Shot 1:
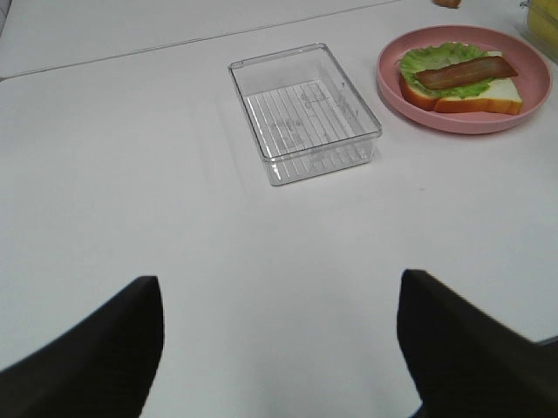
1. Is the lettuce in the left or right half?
Right.
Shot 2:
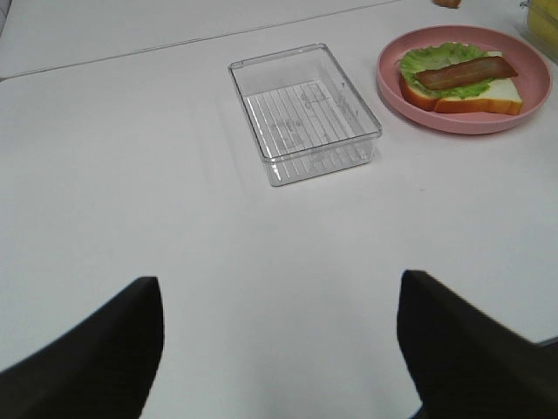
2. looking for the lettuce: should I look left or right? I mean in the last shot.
Right.
